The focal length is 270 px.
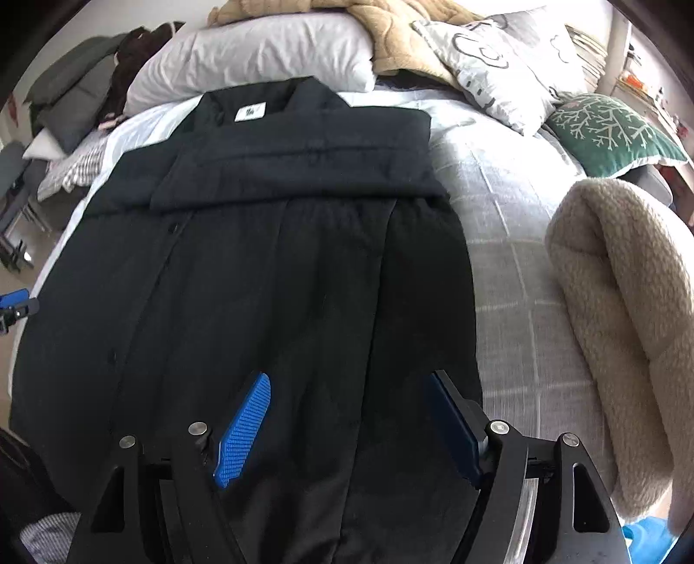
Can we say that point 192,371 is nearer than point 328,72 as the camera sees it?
Yes

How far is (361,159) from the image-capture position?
11.32 inches

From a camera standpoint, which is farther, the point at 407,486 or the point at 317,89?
the point at 317,89

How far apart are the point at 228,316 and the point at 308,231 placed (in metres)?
0.114

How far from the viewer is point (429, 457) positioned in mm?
148

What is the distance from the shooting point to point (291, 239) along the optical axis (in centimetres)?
25.6

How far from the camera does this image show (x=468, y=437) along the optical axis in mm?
71

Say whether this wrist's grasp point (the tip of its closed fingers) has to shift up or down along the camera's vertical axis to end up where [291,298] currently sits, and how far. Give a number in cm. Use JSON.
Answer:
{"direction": "up", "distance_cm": 3.5}

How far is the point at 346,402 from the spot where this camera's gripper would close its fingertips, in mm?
57

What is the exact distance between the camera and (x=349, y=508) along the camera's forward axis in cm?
13.1

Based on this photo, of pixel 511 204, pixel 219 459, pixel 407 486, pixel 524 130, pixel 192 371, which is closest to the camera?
pixel 219 459

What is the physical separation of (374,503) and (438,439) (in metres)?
0.060

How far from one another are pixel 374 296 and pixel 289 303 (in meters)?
0.069

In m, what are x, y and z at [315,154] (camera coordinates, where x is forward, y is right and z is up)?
(0.284, -0.037, 0.167)

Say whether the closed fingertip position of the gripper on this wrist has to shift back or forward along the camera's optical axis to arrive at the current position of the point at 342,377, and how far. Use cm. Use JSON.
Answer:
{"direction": "forward", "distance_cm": 5.4}

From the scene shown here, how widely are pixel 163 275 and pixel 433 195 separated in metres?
0.307

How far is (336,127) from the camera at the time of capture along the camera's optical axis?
0.310 meters

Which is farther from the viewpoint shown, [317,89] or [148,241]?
[317,89]

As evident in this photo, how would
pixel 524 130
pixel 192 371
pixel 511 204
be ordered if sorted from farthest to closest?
1. pixel 524 130
2. pixel 511 204
3. pixel 192 371

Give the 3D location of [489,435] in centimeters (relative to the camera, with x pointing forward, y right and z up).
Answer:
(7.0, 4.6, -4.5)

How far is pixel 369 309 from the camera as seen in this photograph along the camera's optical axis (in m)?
0.213

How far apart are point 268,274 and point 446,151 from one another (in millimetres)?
284

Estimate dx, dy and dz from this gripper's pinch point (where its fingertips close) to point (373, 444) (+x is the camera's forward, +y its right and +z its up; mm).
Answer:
(27, 16, -60)

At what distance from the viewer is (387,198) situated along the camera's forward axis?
0.286m

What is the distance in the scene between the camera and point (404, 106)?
429mm

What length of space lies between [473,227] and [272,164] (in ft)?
0.767

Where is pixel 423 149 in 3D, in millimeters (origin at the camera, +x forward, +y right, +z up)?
(303, 99, 190)
